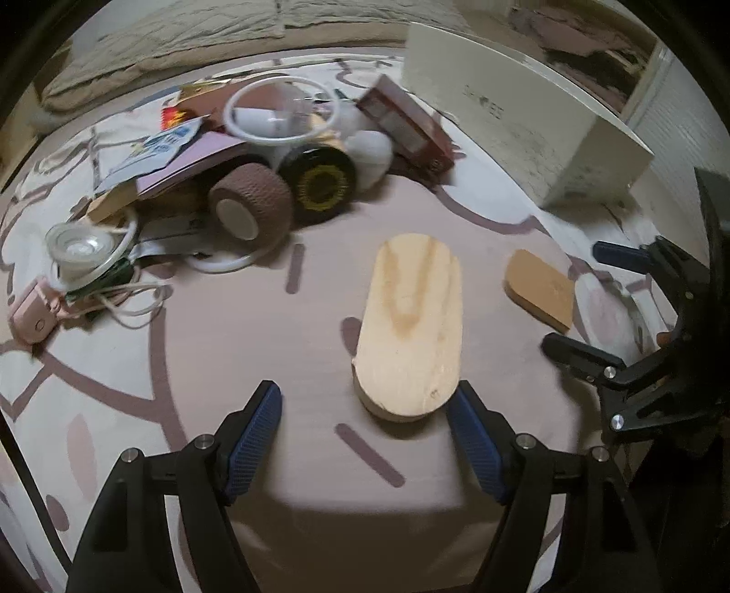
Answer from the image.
Question: Compute the norm of the vector from the tile at (x=541, y=290) to the brown knitted cup at (x=251, y=205).
Answer: 17.4 cm

Question: From the camera's point of view, which is nearer: the tile at (x=541, y=290) or the oval wooden block at (x=411, y=319)?
Answer: The oval wooden block

Question: How much is the distance from the oval wooden block at (x=411, y=319) to the black round tin at (x=320, y=180)?
Answer: 9.5 cm

Question: Please report the distance between the lens and the brown knitted cup at (x=251, y=205).
Answer: 12.2 cm

Question: Looking at this photo, what's the depth of pixel (x=166, y=283)?
Answer: 13.7 cm

